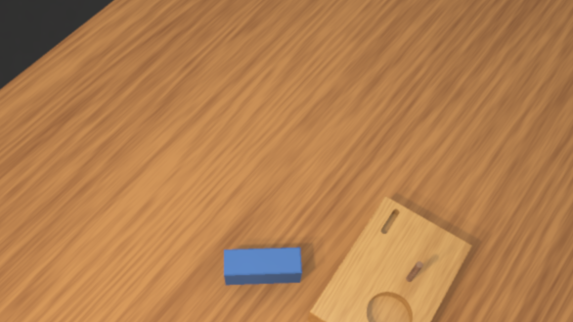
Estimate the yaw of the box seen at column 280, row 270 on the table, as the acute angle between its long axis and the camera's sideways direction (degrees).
3

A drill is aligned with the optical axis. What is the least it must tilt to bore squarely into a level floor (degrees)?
31

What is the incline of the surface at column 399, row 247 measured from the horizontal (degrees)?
0

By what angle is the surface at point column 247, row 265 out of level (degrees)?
0

